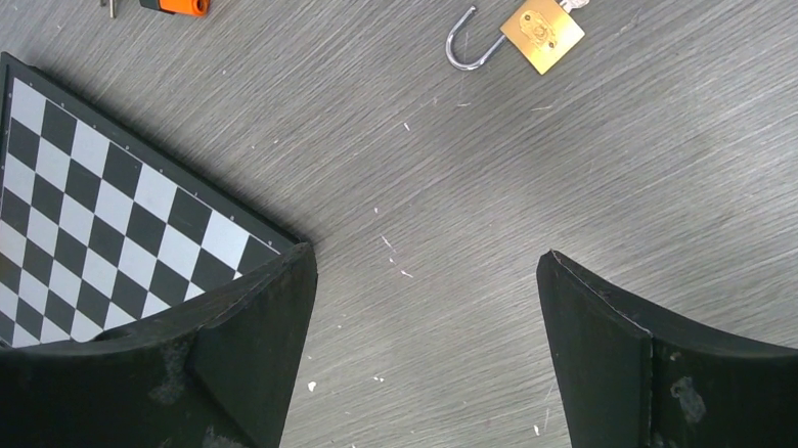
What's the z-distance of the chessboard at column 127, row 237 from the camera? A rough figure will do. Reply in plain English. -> 37 cm or so.
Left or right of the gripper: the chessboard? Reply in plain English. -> Left, judging by the image.
